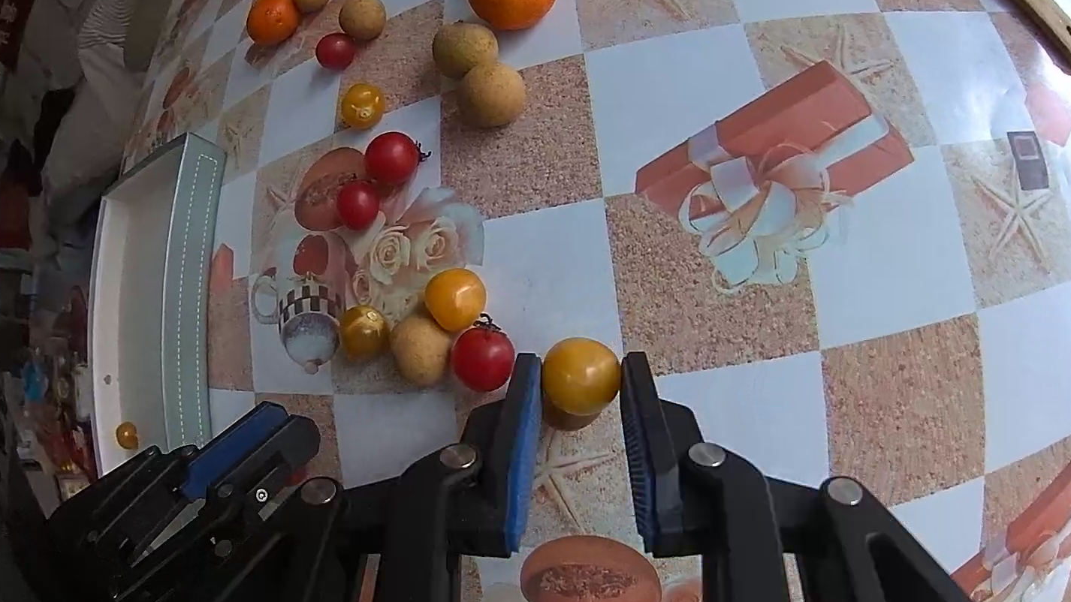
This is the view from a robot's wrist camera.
<question>To grasp the yellow tomato at [454, 297], what opening width is needed?</question>
<answer>0.8 inches</answer>
